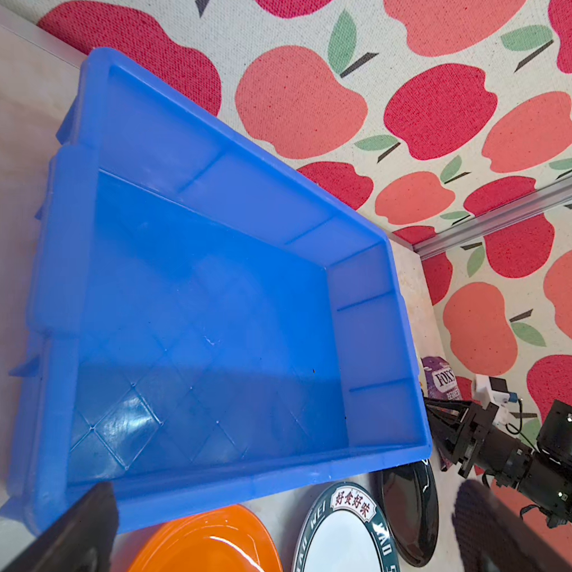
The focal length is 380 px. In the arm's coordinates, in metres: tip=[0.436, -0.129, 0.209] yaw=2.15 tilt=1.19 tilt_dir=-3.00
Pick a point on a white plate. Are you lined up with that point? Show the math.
White plate: at (346, 568)
Spot straight below the gripper: (31, 514)
Gap right in the image ≈ 0.301 m
Gap up in the image ≈ -0.044 m
Image right, in the arm's axes = (cos(yaw), sin(yaw)) = (cos(2.15), sin(2.15)) = (-0.547, 0.837)
Image up, in the arm's axes = (-sin(yaw), cos(yaw)) = (-0.837, -0.547)
Move = gap right × image right + gap up × image up = 0.301 × (-0.547, 0.837) + (-0.044) × (-0.837, -0.547) = (-0.128, 0.276) m
Target = tip + move = (0.436, -0.129) + (-0.128, 0.276) = (0.308, 0.147) m
Length of the move = √((-0.128)² + 0.276²) = 0.304 m
Lined up (within 0.02 m)? 0.304 ≥ 0.02, so no
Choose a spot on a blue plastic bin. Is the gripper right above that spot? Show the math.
Blue plastic bin: at (219, 372)
Spot straight below the gripper: (31, 514)
Gap right in the image ≈ 0.115 m
Gap up in the image ≈ 0.101 m
Image right, in the arm's axes = (cos(yaw), sin(yaw)) = (cos(2.15), sin(2.15)) = (-0.547, 0.837)
Image up, in the arm's axes = (-sin(yaw), cos(yaw)) = (-0.837, -0.547)
Move = gap right × image right + gap up × image up = 0.115 × (-0.547, 0.837) + 0.101 × (-0.837, -0.547) = (-0.147, 0.041) m
Target = tip + move = (0.436, -0.129) + (-0.147, 0.041) = (0.289, -0.088) m
Length of the move = √((-0.147)² + 0.041²) = 0.153 m
Lined up (within 0.02 m)? 0.153 ≥ 0.02, so no
